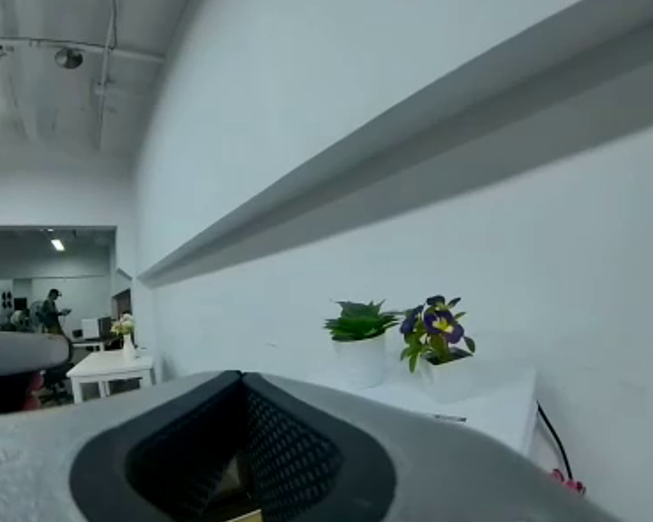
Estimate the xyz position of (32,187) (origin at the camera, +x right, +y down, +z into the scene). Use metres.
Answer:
(-3.131, -0.794, 1.713)

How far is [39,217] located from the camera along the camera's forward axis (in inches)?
69.53

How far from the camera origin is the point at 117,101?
1.695 meters

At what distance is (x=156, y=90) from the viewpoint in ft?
5.300

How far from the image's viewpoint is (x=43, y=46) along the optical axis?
32.01 inches

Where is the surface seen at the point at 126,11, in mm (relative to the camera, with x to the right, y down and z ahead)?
(-1133, -1604, 952)

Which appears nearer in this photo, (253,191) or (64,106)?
(253,191)

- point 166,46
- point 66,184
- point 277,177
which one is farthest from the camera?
point 66,184

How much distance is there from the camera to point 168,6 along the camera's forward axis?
106.8 centimetres

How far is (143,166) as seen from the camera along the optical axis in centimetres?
196.9

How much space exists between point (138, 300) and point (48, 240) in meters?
2.582

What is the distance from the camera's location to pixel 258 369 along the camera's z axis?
1.066 metres

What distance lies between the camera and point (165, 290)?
6.800 ft

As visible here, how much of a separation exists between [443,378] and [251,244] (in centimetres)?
85.2

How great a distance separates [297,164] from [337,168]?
118mm

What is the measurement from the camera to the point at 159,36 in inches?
49.39

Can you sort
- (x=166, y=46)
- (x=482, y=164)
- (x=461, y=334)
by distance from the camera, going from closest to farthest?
(x=461, y=334), (x=482, y=164), (x=166, y=46)

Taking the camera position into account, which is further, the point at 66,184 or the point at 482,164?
the point at 66,184

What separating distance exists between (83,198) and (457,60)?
135.30 inches

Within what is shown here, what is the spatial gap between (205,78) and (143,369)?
182.0 cm

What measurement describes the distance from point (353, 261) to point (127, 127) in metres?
2.903

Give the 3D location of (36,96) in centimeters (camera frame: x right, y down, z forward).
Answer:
(-256.0, -156.5, 124.5)
